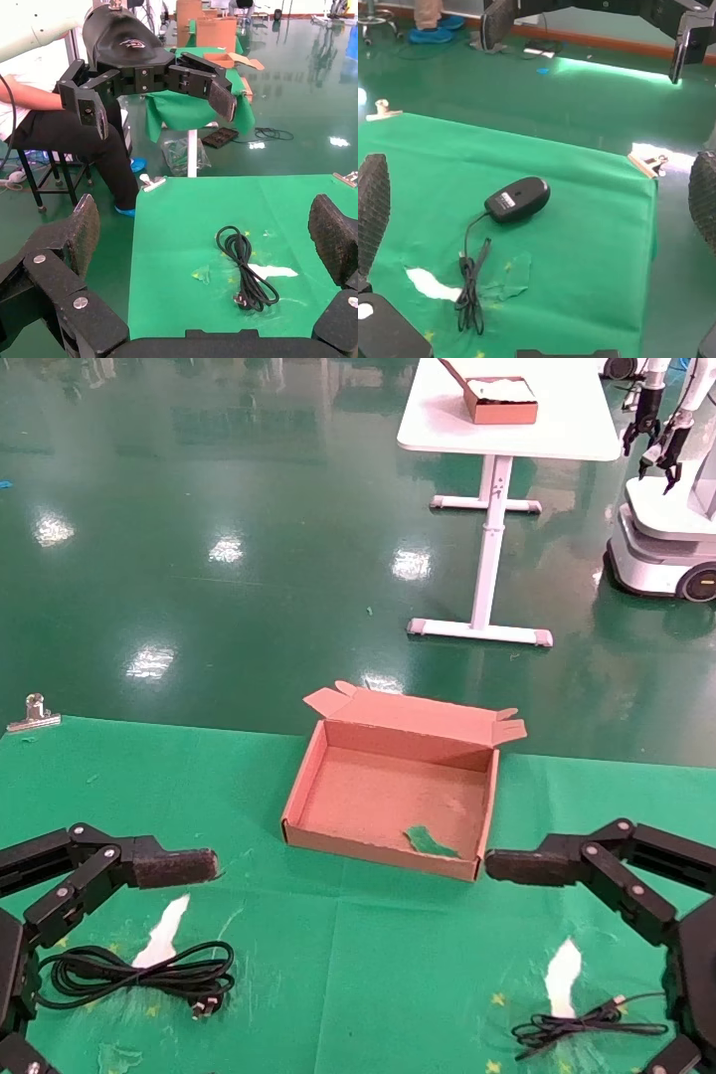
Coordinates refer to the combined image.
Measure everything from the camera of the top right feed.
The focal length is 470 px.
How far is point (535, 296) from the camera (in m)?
0.62
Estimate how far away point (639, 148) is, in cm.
228.4
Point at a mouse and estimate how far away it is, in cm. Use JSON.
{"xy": [519, 198], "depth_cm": 73.7}
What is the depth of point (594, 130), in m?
2.42
